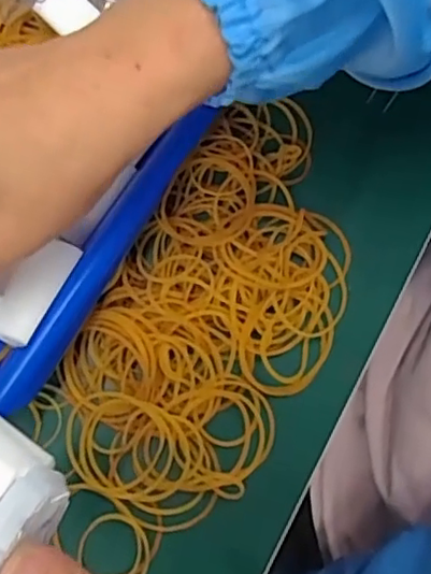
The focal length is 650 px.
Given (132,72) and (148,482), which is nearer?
(132,72)

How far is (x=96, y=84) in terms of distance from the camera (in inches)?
7.62

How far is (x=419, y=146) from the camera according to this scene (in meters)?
0.341

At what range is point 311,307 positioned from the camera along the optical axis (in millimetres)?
322

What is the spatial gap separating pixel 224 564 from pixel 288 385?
0.092 metres

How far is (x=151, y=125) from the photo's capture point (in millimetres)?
201

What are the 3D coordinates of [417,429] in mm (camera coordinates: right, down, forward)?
(103, 72, 349)

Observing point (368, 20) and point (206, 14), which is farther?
point (368, 20)

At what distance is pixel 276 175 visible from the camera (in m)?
0.329

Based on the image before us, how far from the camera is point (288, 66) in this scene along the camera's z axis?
219 millimetres

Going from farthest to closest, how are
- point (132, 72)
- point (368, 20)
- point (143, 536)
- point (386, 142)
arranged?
1. point (386, 142)
2. point (143, 536)
3. point (368, 20)
4. point (132, 72)

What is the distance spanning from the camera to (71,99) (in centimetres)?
18.9

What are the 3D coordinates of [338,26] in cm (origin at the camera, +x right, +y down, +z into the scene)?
(4.1, -8.8, 21.9)

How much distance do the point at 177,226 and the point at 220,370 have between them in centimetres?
7.2

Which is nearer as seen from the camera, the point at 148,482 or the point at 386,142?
the point at 148,482

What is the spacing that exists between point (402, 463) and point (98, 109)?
0.256m

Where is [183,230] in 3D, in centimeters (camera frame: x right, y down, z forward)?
(-1.6, -2.8, 31.6)

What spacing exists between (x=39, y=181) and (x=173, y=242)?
0.395ft

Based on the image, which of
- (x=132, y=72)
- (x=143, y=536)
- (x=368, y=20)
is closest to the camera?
(x=132, y=72)

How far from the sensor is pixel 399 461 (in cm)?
35.7

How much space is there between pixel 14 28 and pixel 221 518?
25.8 cm

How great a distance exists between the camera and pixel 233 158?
0.321 metres

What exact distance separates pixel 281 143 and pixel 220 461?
0.523 feet
